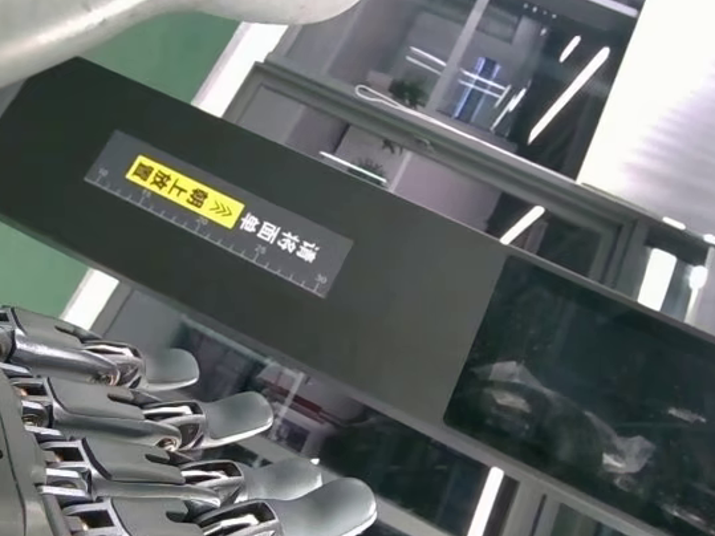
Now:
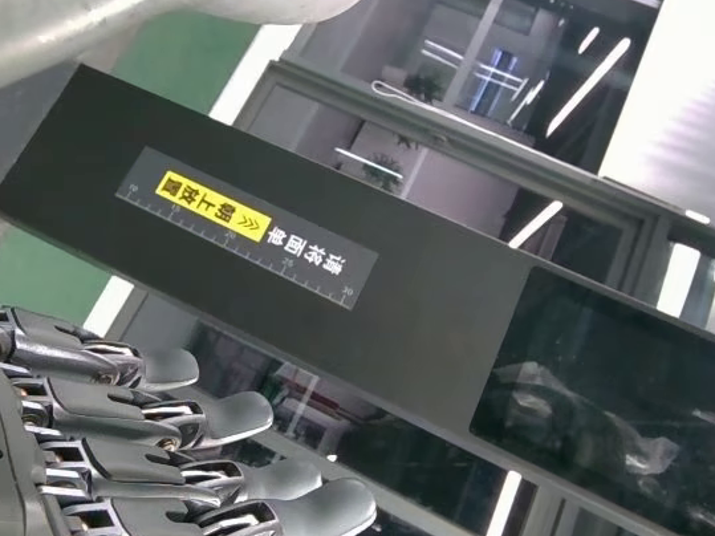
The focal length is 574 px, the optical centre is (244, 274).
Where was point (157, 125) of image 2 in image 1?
[129, 109]
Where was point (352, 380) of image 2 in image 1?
[325, 370]
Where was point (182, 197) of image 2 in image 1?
[153, 182]
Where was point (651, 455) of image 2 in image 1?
[627, 454]
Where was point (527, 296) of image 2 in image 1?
[504, 286]
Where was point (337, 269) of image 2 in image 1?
[311, 257]
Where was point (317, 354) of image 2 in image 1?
[293, 345]
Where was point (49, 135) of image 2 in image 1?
[18, 118]
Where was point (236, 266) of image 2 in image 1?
[208, 253]
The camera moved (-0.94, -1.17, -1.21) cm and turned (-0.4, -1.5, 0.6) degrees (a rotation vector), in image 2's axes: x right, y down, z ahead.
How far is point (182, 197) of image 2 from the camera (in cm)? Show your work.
Same point in image 1: (153, 182)
Lens distortion: small
Corrected for the turn = (153, 182) rotated by (0.4, 1.5, -0.6) degrees = (167, 179)
Parallax in y = 179 - 197 = -18 px
Pixels from centre = 179 - 274 = -95 px
Depth = (focal length · move down - pixels from centre · move ahead) / parallax = (574 · (-1.17) - (-95) · (-1.21)) / (-18) = (-671.58 - 114.95) / (-18) = -786.53 / (-18) = 43.7 cm
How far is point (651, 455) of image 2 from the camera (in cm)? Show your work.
Same point in image 1: (627, 454)
Lens distortion: small
Corrected for the turn = (627, 454) rotated by (0.4, 1.5, -0.6) degrees = (650, 449)
Parallax in y = 449 - 455 = -6 px, too small to triangulate
Depth ≈ 36.7 cm
